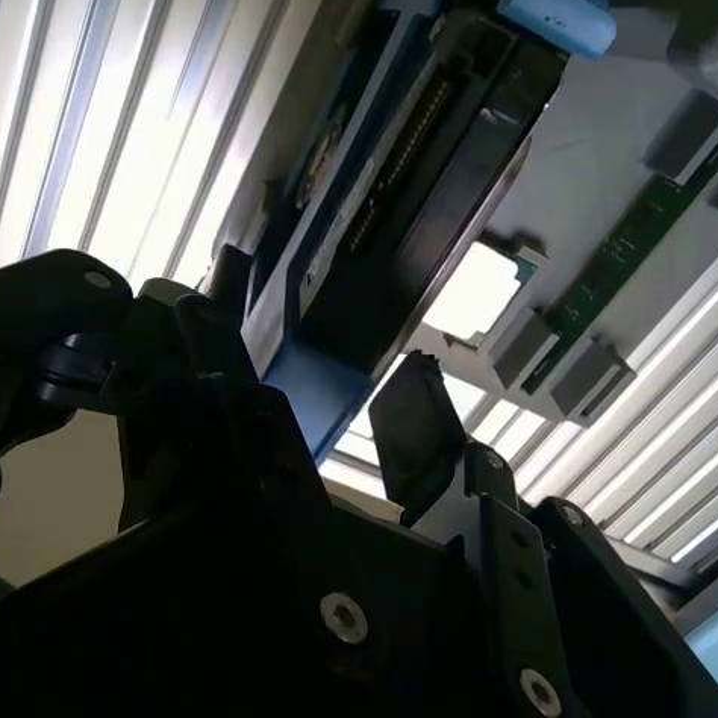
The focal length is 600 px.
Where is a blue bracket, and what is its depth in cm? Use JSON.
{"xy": [576, 20], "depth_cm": 8.3}
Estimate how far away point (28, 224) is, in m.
0.283
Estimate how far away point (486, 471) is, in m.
0.119
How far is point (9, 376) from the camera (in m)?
0.085
